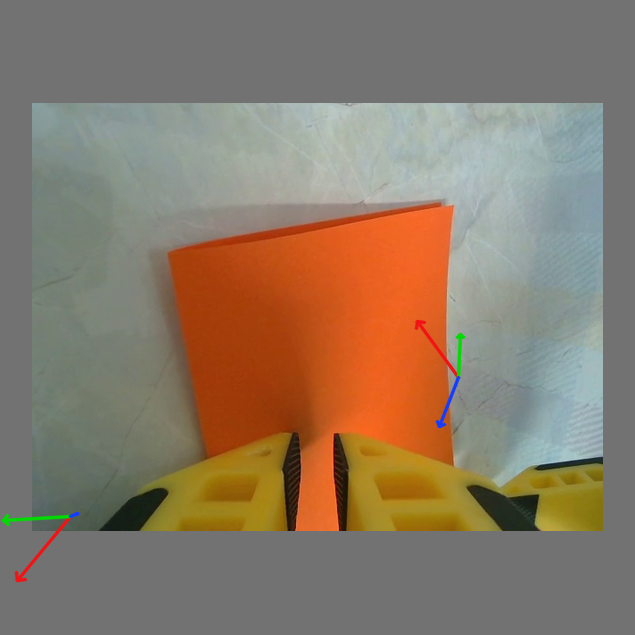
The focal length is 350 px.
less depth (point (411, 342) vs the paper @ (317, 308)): the paper @ (317, 308)
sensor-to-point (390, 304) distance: 4.2 in
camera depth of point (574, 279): 8.8 in
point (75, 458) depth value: 2.4 in
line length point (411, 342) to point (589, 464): 4.7 in
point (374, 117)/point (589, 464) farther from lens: point (589, 464)
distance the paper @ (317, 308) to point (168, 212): 1.6 in
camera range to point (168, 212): 2.5 in
